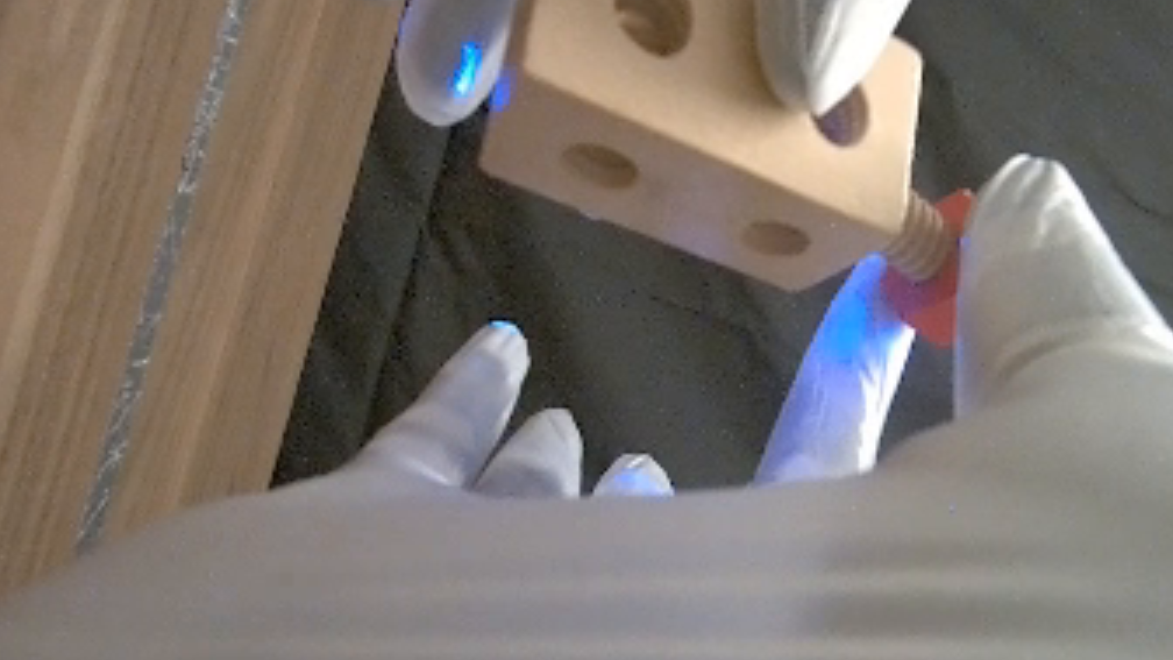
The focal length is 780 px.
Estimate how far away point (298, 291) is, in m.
0.484
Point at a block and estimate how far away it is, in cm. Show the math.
Pixel: (703, 89)
Endpoints: (523, 17), (907, 165)
Size in pixels = √((907 − 523)² + (165 − 17)²) = 412 px
Real size ≈ 6.2 cm
Distance from the camera = focal length × real size / size in pixels = 780 × 6.2 / 412 = 11.7 cm
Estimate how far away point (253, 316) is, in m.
0.418
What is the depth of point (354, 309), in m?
0.562
